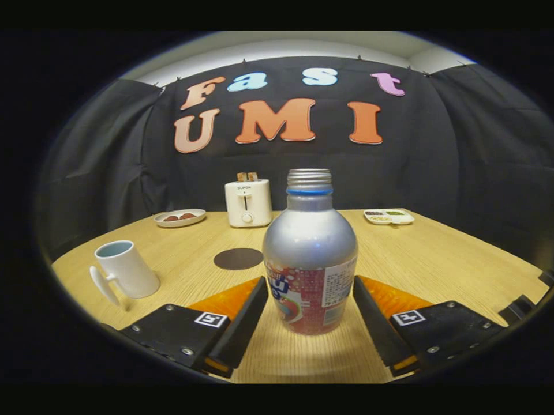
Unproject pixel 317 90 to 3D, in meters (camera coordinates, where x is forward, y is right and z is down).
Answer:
(0.670, 0.159, -0.616)

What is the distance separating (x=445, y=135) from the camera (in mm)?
551

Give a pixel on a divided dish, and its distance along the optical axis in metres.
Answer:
[389, 216], 0.543 metres

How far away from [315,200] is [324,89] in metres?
0.846

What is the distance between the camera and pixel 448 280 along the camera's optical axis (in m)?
0.174

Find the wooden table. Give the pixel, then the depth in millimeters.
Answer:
(449,259), 231 millimeters

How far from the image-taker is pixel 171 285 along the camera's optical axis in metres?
0.245

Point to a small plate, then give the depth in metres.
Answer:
[179,218], 0.645 metres

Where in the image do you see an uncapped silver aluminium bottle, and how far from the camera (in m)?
(310, 253), 0.105 m

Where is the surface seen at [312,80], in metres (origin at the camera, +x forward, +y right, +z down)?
(0.661, 0.134, -0.687)

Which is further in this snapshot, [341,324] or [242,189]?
[242,189]

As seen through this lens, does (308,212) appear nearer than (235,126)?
Yes

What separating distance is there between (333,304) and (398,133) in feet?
2.829

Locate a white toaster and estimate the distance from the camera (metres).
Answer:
(247, 202), 0.559 metres

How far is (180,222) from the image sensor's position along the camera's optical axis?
0.593 meters

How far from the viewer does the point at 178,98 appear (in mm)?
779

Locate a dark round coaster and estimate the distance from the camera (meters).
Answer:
[238, 259], 0.360 meters

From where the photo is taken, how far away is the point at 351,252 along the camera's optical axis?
11.0 cm

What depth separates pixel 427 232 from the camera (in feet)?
1.297

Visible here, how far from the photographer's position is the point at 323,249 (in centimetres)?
10.5

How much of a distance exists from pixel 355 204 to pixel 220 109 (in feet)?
2.754

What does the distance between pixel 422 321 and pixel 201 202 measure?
37.87 inches

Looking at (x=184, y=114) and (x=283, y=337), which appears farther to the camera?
(x=184, y=114)
